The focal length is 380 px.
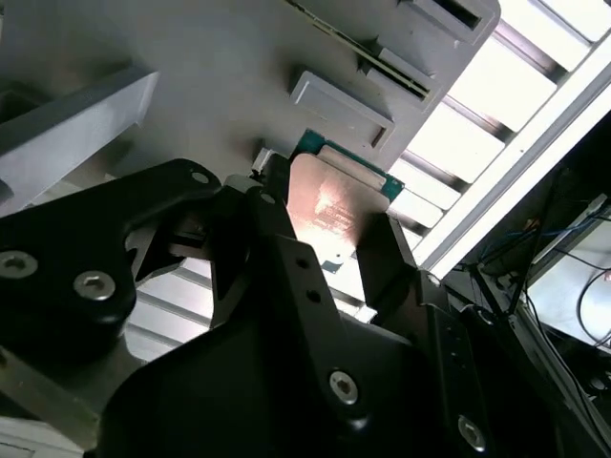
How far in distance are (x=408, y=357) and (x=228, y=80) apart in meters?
0.174

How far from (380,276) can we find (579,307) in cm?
144.9

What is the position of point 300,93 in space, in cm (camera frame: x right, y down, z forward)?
(-0.2, -6.9, 19.5)

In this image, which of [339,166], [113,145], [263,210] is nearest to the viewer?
[263,210]

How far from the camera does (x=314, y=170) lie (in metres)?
0.140

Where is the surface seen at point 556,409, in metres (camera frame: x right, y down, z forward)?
(0.057, 0.041, 0.084)

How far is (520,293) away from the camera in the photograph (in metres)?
0.994

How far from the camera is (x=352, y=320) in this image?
0.087 m

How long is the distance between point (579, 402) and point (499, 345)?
1.101 meters

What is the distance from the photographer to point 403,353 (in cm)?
8.5

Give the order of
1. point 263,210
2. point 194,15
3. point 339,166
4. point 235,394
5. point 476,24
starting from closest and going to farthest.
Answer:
point 235,394 < point 263,210 < point 339,166 < point 476,24 < point 194,15

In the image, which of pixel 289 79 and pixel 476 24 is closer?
pixel 476 24

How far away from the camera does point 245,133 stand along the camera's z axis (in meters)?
0.220

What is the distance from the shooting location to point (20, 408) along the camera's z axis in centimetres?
6.1

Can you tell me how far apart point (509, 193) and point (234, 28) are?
0.195m

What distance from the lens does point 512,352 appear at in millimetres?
99

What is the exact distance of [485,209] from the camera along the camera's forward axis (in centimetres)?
25.4

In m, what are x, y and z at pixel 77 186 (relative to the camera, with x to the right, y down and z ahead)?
(-0.148, -0.027, 0.247)

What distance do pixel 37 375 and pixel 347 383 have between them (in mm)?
48

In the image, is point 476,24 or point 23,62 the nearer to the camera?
point 476,24

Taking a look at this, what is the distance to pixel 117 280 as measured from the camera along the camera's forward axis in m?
0.066

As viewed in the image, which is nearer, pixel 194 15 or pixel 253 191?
pixel 253 191

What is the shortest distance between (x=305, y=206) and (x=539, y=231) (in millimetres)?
1126
